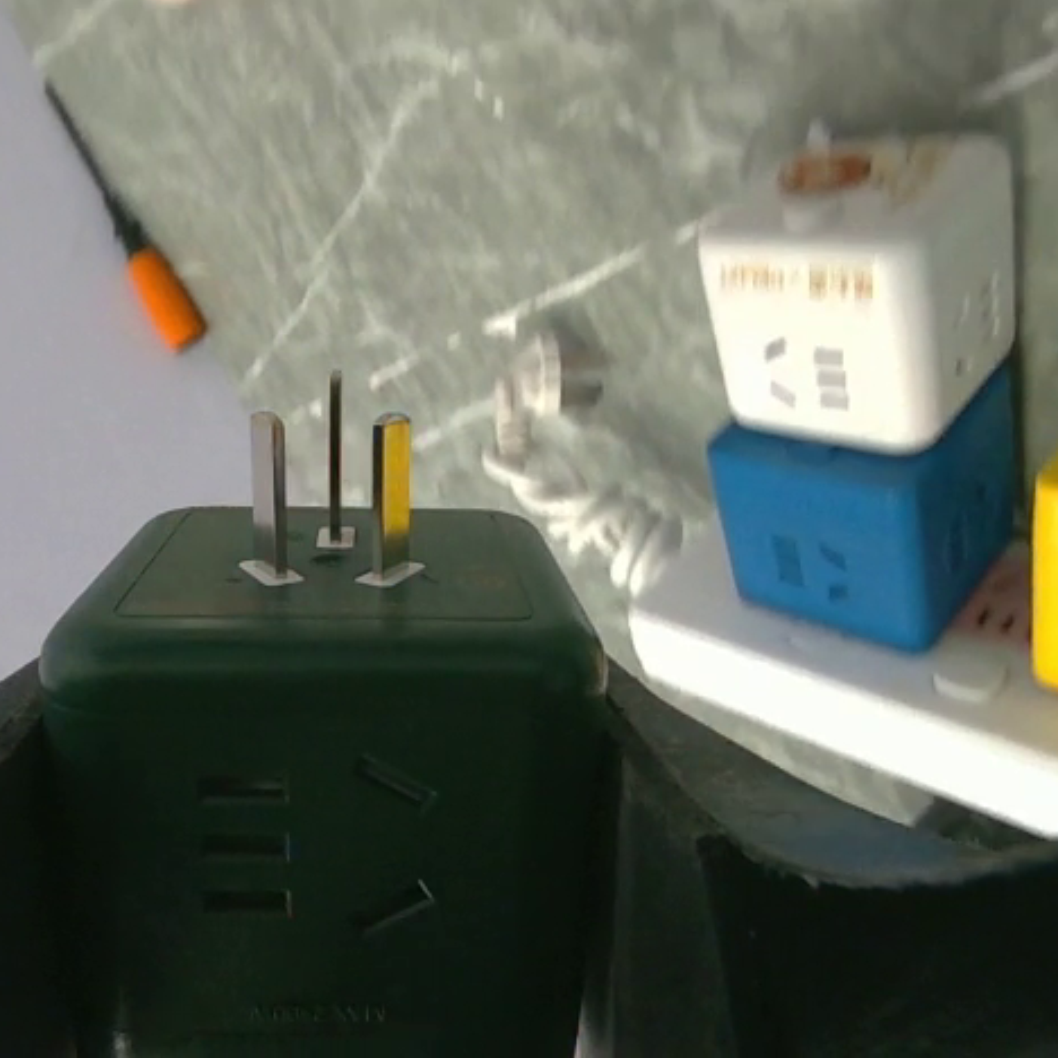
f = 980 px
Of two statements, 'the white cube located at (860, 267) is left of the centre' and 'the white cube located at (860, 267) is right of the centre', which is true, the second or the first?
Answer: the second
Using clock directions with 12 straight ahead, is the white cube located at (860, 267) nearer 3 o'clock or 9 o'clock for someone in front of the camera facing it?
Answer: 9 o'clock
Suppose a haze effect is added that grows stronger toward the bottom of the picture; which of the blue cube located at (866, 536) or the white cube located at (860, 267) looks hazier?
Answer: the blue cube
